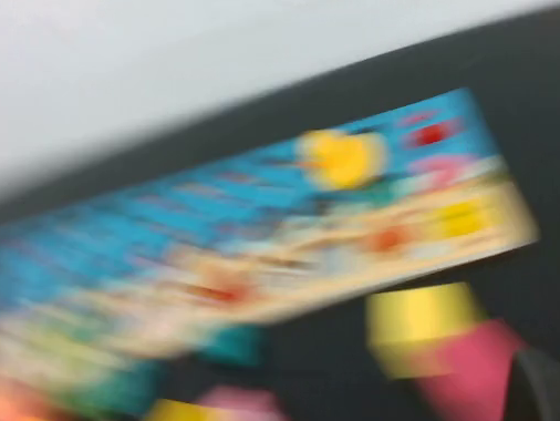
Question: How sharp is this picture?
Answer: Very blurry, with smeared details.

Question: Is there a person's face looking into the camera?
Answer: No, there is no face looking into the camera.

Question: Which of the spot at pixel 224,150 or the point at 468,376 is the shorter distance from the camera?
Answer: The point at 468,376

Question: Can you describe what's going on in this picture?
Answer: A long, flat piece with a blue upper part and a beige lower part, covered in colourful shapes, lies at an angle across a dark surface. Several brightly coloured objects in yellow, pink and teal sit near the bottom of the view. A pale, plain area fills the upper left.

